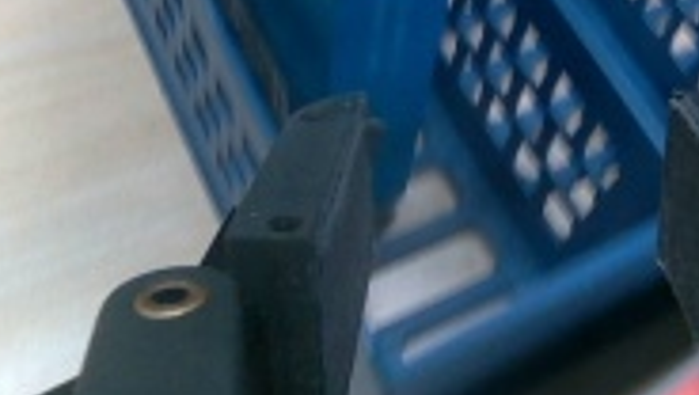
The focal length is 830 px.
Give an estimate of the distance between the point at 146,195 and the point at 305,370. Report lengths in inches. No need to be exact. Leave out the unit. 8
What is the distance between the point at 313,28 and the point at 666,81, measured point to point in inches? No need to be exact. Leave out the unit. 7
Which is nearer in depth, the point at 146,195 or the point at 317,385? point at 317,385
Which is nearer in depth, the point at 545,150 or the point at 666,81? point at 545,150
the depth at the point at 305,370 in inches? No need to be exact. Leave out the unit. 3
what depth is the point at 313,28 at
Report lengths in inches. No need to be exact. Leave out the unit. 7
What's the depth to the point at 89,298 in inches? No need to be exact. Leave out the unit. 10
